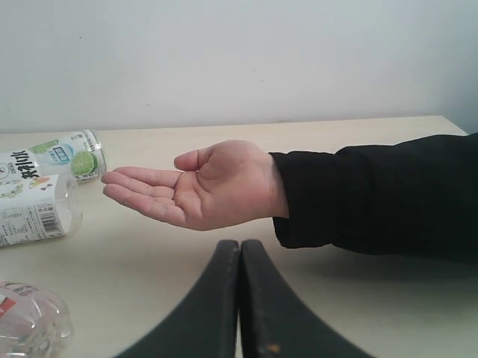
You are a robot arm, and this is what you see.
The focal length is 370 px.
**If the bottle @ <37, 330> swapped spots with whatever lies at the centre of the frame, would the centre item head right or left?
Options: left | right**
left

**Suppose the bottle @ <37, 330> stays put and the gripper edges left from the camera's view. Does the gap between them shrink?
Options: yes | no**
yes

